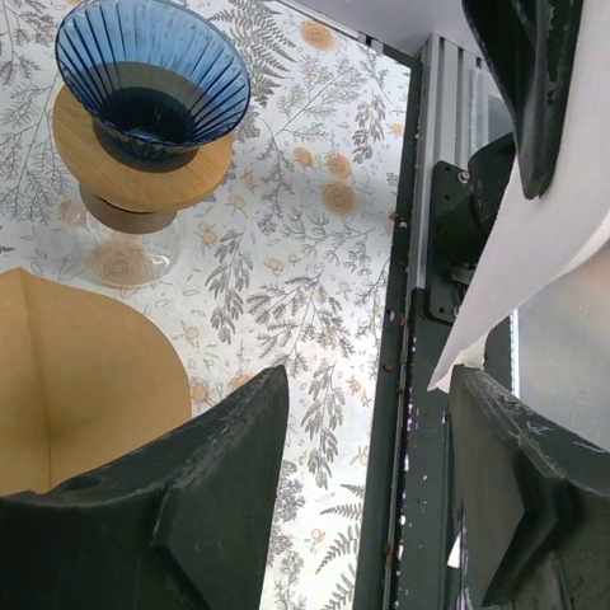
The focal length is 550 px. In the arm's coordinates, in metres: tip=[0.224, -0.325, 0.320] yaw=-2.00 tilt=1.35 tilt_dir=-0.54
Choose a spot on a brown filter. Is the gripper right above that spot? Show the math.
Brown filter: at (26, 381)
Where the gripper would land: (192, 500)
Offset right in the picture ≈ -0.099 m
Offset up in the picture ≈ 0.024 m
Picture right, in the arm's axes = (cos(yaw), sin(yaw)) = (cos(-2.00), sin(-2.00)) = (-0.416, -0.909)
Picture up, in the arm's axes = (-sin(yaw), cos(yaw)) = (0.909, -0.416)
Move = offset right × picture right + offset up × picture up = -0.099 × (-0.416, -0.909) + 0.024 × (0.909, -0.416) = (0.063, 0.080) m
Goal = tip + move = (0.224, -0.325) + (0.063, 0.080) = (0.287, -0.245) m
Length of the move = √(0.063² + 0.080²) = 0.102 m
Lined up (within 0.02 m)? 0.102 ≥ 0.02, so no
